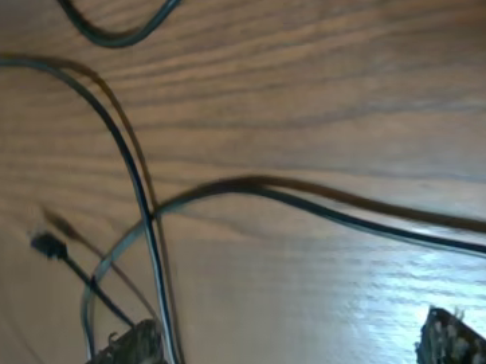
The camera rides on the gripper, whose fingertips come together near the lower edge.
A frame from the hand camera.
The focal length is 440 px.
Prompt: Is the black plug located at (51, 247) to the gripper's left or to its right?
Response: left

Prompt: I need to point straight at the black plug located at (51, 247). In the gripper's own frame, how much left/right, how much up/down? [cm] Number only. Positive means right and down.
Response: [-15.5, 8.0]

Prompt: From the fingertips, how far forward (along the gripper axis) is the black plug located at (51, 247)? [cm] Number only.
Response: 18.0

